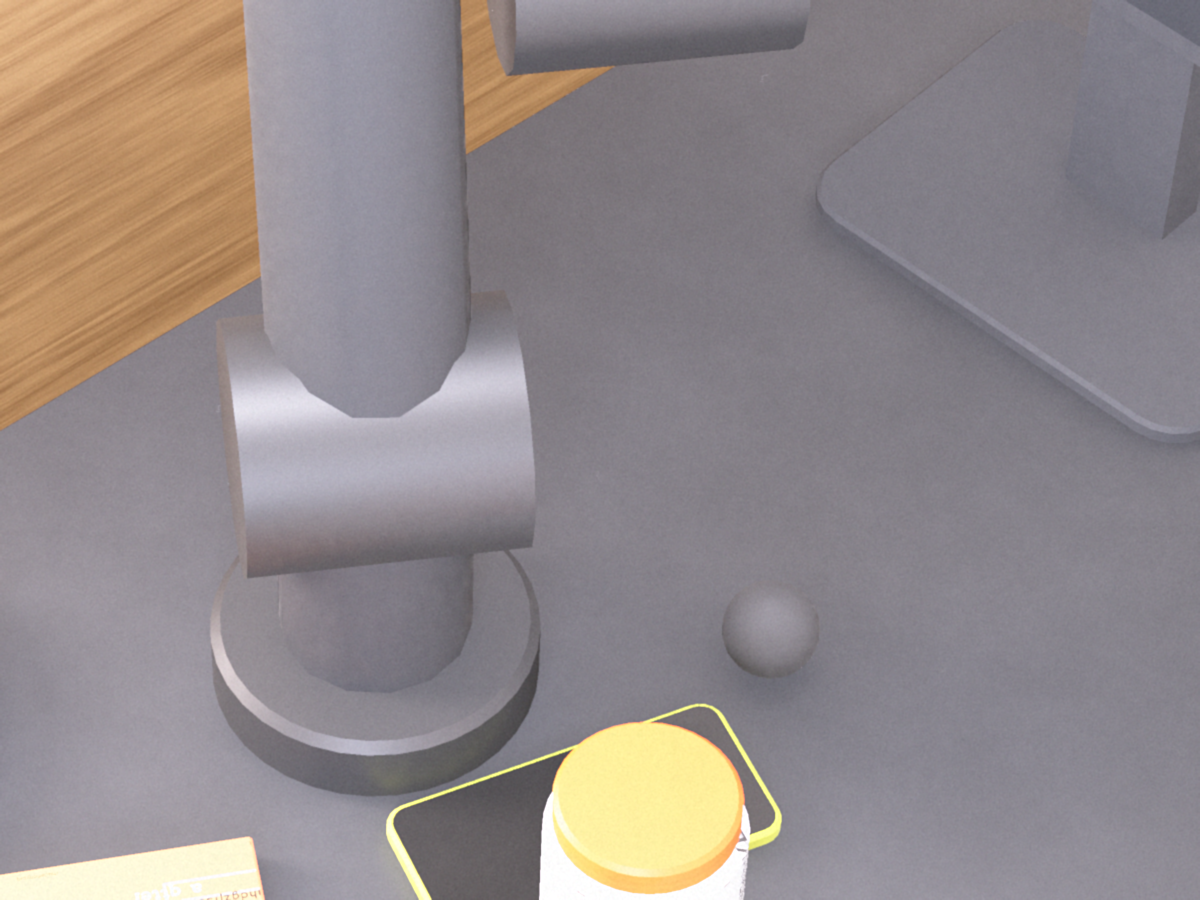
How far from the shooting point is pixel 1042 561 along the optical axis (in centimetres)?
188.7

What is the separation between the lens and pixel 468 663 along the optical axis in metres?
1.798

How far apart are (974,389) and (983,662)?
0.150 meters

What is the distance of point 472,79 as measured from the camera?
2.469 metres

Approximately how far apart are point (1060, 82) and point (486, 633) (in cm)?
43.2

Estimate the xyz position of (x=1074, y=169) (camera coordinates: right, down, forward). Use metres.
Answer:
(0.211, -0.125, 2.012)

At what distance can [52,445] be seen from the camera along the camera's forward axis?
75.26 inches

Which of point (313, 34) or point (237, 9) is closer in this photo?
point (313, 34)

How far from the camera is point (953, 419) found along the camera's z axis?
193.7cm

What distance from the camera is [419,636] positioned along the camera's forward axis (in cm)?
176.7

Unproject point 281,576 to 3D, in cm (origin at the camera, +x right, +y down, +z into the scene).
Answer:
(-12.5, 5.0, 177.0)

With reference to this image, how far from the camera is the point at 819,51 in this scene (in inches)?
82.00

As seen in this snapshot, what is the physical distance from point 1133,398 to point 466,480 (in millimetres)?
375

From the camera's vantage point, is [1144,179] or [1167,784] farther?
[1144,179]

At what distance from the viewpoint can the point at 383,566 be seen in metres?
1.727

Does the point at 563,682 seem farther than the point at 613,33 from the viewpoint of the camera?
Yes

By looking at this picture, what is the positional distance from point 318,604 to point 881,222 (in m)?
0.374
